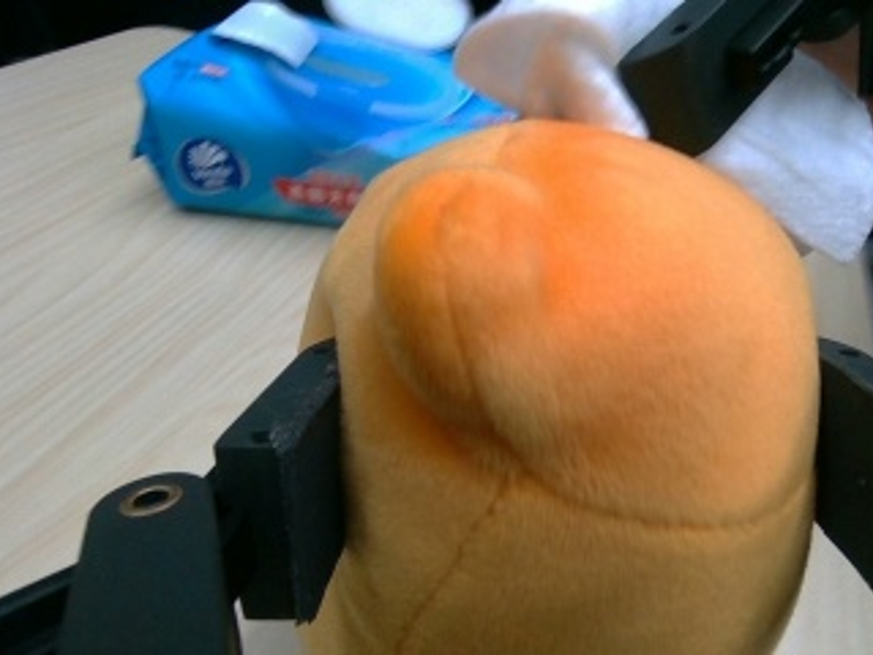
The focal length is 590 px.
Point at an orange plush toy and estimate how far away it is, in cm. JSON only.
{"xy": [560, 307], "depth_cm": 6.6}
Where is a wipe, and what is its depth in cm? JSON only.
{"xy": [541, 50], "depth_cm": 9.9}
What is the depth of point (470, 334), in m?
0.065
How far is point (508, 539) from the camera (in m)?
0.068
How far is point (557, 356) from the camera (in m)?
0.065
